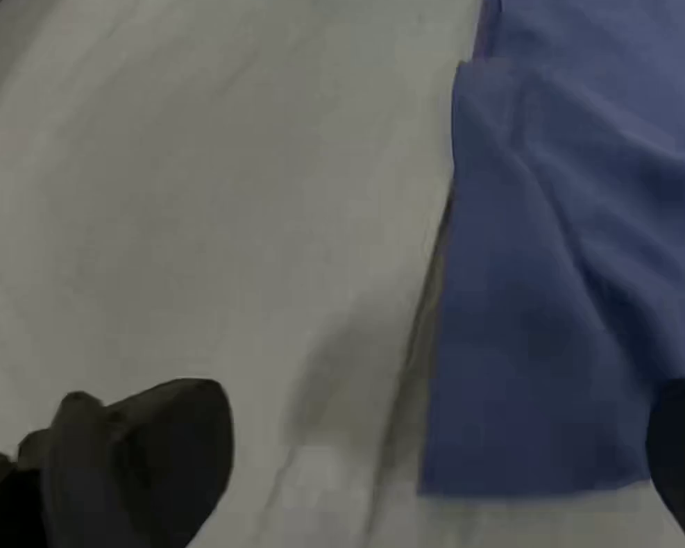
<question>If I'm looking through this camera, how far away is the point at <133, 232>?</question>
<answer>roughly 15.0 cm</answer>
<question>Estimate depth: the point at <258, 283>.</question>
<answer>roughly 13.5 cm</answer>
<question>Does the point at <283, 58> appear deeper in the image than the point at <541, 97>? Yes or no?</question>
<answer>yes</answer>
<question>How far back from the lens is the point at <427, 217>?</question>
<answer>roughly 12.9 cm</answer>
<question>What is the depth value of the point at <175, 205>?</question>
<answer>roughly 14.9 cm</answer>
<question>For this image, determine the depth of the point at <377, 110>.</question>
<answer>roughly 14.3 cm</answer>
